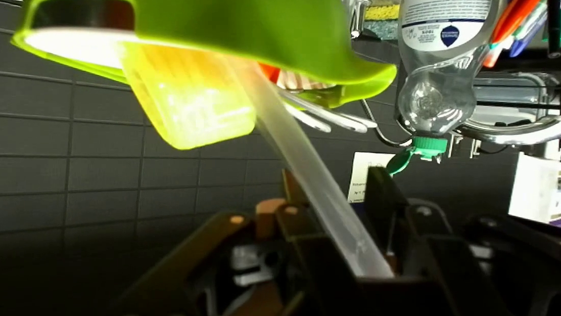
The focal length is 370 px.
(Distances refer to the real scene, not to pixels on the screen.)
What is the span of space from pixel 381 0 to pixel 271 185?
374 millimetres

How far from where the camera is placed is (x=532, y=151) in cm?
124.6

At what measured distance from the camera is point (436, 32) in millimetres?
315

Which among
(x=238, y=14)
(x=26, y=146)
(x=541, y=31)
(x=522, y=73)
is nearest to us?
(x=238, y=14)

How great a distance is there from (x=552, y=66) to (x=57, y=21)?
89.4 cm

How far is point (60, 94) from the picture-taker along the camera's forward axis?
0.462m

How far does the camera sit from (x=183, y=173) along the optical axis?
598 millimetres

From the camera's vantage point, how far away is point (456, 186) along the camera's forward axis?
1252 mm

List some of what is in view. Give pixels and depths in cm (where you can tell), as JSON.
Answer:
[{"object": "clear stick", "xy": [309, 171]}, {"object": "green tub", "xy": [228, 13], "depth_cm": 14.3}]

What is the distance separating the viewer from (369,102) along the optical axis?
0.830m

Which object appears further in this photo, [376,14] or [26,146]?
[376,14]

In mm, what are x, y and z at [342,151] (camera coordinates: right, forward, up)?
(136, 834, 15)

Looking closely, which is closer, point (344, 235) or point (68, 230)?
point (344, 235)

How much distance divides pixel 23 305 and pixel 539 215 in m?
2.942

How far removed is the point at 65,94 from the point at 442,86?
17.11 inches

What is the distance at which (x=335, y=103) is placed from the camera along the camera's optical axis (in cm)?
23.0

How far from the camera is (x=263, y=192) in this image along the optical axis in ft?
2.351

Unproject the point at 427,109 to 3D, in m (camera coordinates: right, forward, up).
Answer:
(0.129, 0.333, 0.043)
